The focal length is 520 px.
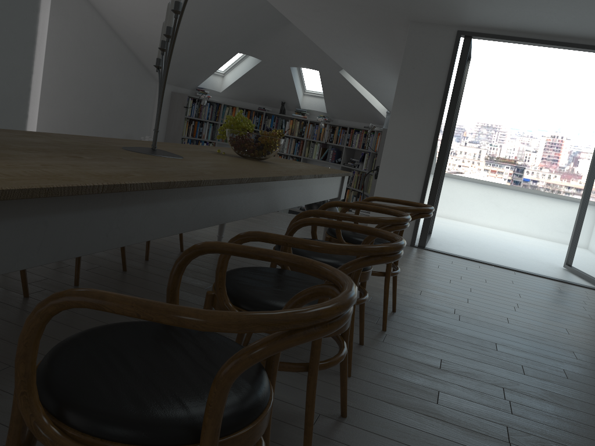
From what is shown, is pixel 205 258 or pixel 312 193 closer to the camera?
pixel 312 193

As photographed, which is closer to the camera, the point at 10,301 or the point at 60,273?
the point at 10,301

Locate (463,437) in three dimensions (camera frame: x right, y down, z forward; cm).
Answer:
(62, 86, 193)

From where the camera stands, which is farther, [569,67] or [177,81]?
[569,67]

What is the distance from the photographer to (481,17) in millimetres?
5300

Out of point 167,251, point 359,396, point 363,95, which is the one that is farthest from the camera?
point 363,95

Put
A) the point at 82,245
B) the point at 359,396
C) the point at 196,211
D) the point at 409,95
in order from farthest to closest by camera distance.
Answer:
the point at 409,95 > the point at 359,396 > the point at 196,211 > the point at 82,245

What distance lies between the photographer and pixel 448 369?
2.55 m

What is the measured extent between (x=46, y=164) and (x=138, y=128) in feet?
26.5

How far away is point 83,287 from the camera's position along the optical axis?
2.72 metres

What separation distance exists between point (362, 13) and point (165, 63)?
4.10 m

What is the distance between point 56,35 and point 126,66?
5.03 ft

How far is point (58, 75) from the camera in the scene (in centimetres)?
711

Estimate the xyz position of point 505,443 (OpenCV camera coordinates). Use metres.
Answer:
(0.78, 0.89, 1.94)

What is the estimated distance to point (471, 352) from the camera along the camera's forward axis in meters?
2.84

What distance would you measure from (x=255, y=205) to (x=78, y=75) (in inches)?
248

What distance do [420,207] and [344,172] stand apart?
0.64m

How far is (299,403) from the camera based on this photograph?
6.41ft

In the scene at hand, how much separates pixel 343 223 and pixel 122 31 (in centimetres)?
718

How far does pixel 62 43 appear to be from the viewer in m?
7.05

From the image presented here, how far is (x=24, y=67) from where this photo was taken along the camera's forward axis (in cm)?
693

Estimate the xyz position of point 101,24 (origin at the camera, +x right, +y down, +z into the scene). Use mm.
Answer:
(-2910, -2724, 7667)

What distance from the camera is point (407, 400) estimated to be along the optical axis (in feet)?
7.02
